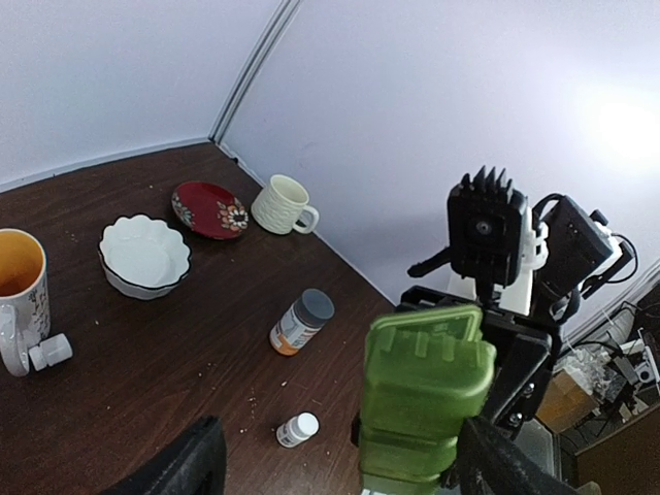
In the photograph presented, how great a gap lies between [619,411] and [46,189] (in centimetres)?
504.8

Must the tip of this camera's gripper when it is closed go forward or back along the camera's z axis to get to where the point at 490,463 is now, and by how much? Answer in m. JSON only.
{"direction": "back", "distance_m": 0.023}

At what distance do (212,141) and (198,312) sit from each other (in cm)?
56.8

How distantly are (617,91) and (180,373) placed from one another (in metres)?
0.897

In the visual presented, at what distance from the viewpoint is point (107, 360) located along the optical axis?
0.341m

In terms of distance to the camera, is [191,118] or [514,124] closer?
[514,124]

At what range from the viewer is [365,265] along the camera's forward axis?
846 mm

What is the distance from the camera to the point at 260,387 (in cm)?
45.0

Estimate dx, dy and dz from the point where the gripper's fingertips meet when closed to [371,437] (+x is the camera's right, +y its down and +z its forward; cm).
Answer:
(0.9, 0.5, 0.9)

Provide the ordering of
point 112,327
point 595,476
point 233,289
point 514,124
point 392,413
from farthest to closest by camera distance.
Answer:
point 595,476 > point 514,124 > point 233,289 > point 112,327 > point 392,413

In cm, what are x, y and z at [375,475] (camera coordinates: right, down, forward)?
(1.4, 8.3, 11.4)

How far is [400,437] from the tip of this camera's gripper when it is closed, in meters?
0.019

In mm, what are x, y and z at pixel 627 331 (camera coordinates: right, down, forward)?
(683, 176, 616)

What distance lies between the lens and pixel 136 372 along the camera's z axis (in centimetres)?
35.5

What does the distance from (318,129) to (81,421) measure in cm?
72.3

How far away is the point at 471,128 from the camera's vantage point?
2.100 feet

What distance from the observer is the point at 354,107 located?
0.719 metres

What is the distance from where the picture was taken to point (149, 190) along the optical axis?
22.59 inches

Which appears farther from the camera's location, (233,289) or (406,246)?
(406,246)

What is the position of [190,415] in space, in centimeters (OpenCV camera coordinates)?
(-18.0, 19.0, 36.3)

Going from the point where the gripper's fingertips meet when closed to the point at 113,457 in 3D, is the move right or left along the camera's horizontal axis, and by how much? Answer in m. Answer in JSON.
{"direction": "left", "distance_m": 0.240}

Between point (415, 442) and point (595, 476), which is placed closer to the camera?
point (415, 442)

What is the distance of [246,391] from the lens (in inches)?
17.06

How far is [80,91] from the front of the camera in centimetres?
41.6

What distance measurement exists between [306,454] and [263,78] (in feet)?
2.644

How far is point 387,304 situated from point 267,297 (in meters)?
0.301

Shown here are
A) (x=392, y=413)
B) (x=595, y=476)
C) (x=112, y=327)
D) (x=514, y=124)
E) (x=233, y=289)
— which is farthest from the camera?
(x=595, y=476)
